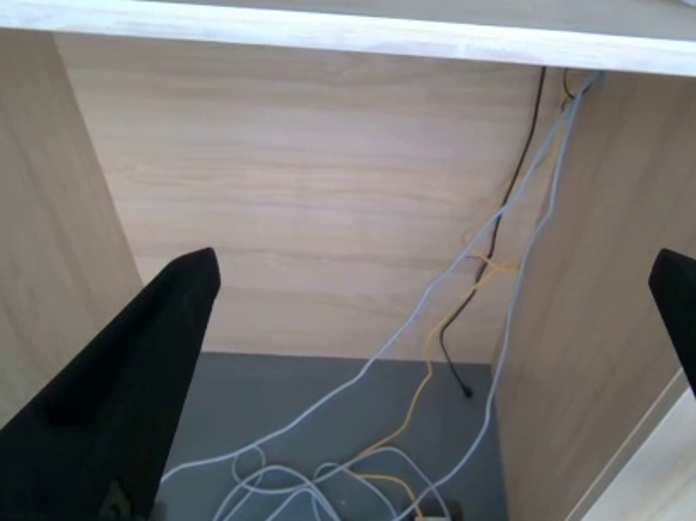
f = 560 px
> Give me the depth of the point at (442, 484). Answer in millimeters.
around 1103 mm
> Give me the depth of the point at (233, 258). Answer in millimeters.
around 1120 mm
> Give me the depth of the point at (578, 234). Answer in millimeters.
around 790 mm
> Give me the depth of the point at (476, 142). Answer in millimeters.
around 905 mm
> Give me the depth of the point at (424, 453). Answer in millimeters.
around 1141 mm
